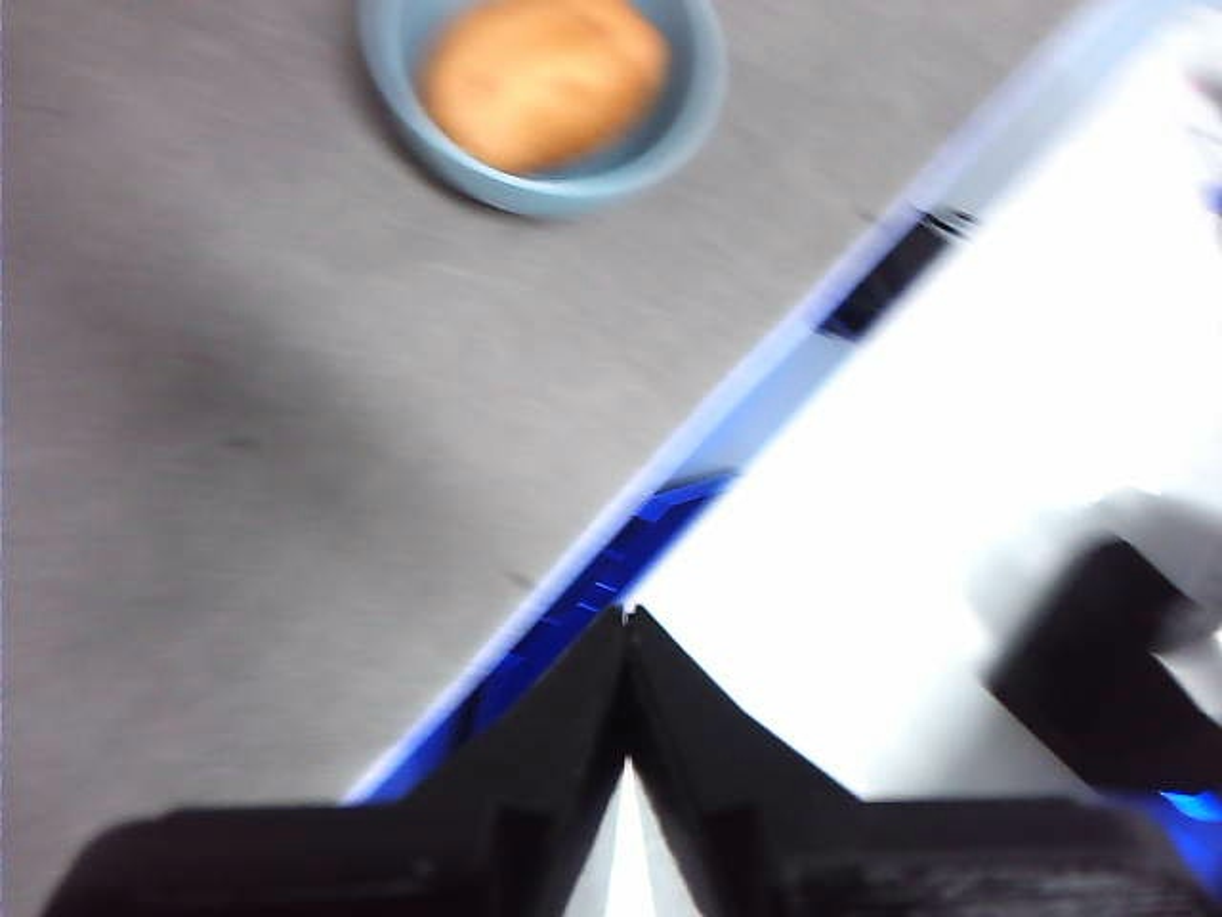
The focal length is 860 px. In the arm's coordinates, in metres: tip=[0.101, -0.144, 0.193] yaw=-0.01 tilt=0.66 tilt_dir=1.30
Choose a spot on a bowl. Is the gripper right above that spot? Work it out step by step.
Bowl: at (554, 190)
Where the gripper would land: (526, 692)
Error right in the picture ≈ 0.001 m
Error up in the picture ≈ 0.163 m
Picture right, in the arm's axes = (cos(yaw), sin(yaw)) = (cos(-0.01), sin(-0.01)) = (1.000, -0.010)
Picture up, in the arm's axes = (-sin(yaw), cos(yaw)) = (0.010, 1.000)
Move = error right × picture right + error up × picture up = 0.001 × (1.000, -0.010) + 0.163 × (0.010, 1.000) = (0.003, 0.163) m
Target = tip + move = (0.101, -0.144) + (0.003, 0.163) = (0.104, 0.019) m
Distance to move = √(0.003² + 0.163²) = 0.163 m
Lined up (within 0.02 m)? 0.163 ≥ 0.02, so no
